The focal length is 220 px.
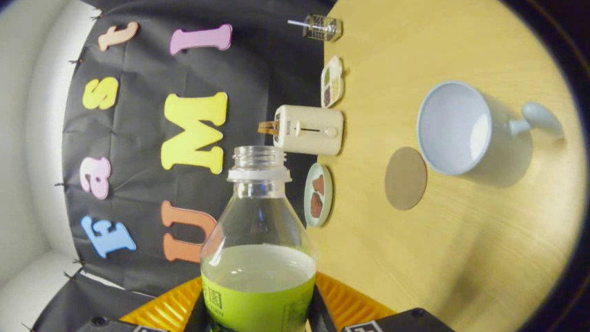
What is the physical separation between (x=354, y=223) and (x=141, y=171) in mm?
902

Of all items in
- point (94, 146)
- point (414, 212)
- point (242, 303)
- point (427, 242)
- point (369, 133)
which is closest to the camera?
point (242, 303)

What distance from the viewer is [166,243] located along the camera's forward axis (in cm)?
86.9

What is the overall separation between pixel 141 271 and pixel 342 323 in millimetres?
1294

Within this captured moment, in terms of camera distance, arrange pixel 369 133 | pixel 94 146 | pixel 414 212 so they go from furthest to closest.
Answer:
pixel 94 146 → pixel 369 133 → pixel 414 212

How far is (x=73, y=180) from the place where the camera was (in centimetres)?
77.1

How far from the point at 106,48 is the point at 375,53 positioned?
4.207 ft

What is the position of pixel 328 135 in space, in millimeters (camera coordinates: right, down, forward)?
(86, -88, 559)

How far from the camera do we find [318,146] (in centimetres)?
57.0

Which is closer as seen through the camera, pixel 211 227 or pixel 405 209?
pixel 405 209

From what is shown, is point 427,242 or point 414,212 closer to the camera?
point 427,242

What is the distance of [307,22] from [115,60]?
3.130 ft

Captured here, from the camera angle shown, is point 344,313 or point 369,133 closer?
point 344,313

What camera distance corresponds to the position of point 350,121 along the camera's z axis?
0.59 metres

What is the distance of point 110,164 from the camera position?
807 millimetres

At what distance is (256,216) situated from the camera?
98 millimetres

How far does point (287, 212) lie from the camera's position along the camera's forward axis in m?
0.11

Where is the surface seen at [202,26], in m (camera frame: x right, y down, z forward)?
(-0.377, -0.743, 0.750)

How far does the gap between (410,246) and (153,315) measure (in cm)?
33.7

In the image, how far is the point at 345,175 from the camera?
602mm

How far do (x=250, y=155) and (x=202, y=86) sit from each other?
2.859ft

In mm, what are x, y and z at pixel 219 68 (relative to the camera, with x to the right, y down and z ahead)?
(-292, -468, 801)

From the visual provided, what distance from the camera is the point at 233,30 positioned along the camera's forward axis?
771 millimetres
